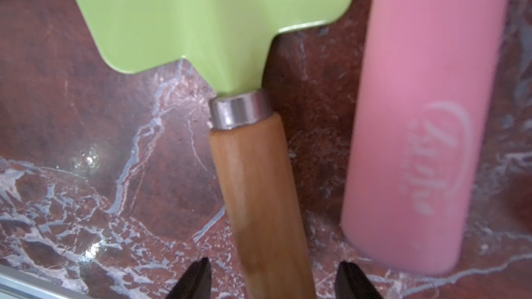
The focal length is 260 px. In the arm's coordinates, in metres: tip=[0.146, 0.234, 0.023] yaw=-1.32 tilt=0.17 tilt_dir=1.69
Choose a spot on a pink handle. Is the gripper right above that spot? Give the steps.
Pink handle: pixel (425, 89)
Spot straight below the gripper: (273, 272)
Gap right in the picture ~ 0.030 m
Gap up in the picture ~ 0.071 m
Picture right, in the arm's axes = (cos(yaw), sin(yaw)) = (cos(-1.32), sin(-1.32)) = (0.248, -0.969)
Picture up, in the arm's axes = (-sin(yaw), cos(yaw)) = (0.969, 0.248)
Move = gap right * picture right + gap up * picture up = 0.030 * (0.248, -0.969) + 0.071 * (0.969, 0.248) = (0.076, -0.011) m
New position = tip + move = (0.146, 0.234) + (0.076, -0.011) = (0.222, 0.223) m
Length of the move = sqrt(0.076**2 + (-0.011)**2) = 0.077 m
Lined up (within 0.02 m)? 0.077 >= 0.02, so no
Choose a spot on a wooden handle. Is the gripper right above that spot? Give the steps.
Wooden handle: pixel (262, 194)
Spot straight below the gripper: (273, 272)
Gap right in the picture ~ -0.003 m
Gap up in the picture ~ 0.038 m
Picture right, in the arm's axes = (cos(yaw), sin(yaw)) = (cos(-1.32), sin(-1.32)) = (0.248, -0.969)
Picture up, in the arm's axes = (-sin(yaw), cos(yaw)) = (0.969, 0.248)
Move = gap right * picture right + gap up * picture up = -0.003 * (0.248, -0.969) + 0.038 * (0.969, 0.248) = (0.036, 0.012) m
New position = tip + move = (0.146, 0.234) + (0.036, 0.012) = (0.182, 0.246) m
Length of the move = sqrt(0.036**2 + 0.012**2) = 0.038 m
Lined up (within 0.02 m)? 0.038 >= 0.02, so no
